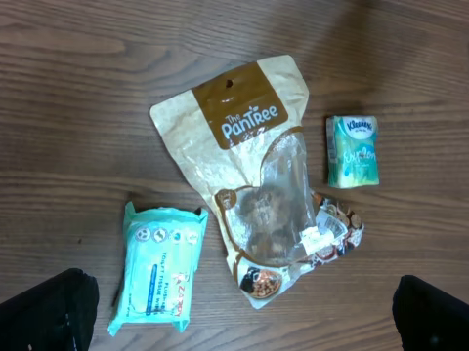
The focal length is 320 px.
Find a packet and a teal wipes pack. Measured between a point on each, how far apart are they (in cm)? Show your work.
Packet: pixel (351, 130), depth ≈ 32.3 cm
Teal wipes pack: pixel (164, 230), depth ≈ 29.3 cm
Offset across the image ≈ 20.7 cm
Depth offset = 32.3 − 29.3 = 3.0 cm
Distance = √(offset across the image² + depth offset²) = √(20.7² + 3.0²) = 20.9 cm
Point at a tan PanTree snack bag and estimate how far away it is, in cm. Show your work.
Position in the image: (227, 123)
Edges: (217, 77), (306, 256)
Apparent span = √((306 − 217)² + (256 − 77)²) = 200 px
Real span ≈ 19.0 cm
Distance from the camera = focal length × real span ÷ apparent span = 320 × 19.0 ÷ 200 = 30.4 cm
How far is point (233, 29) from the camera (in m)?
0.30
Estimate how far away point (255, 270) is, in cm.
31.8
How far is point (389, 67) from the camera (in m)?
0.36
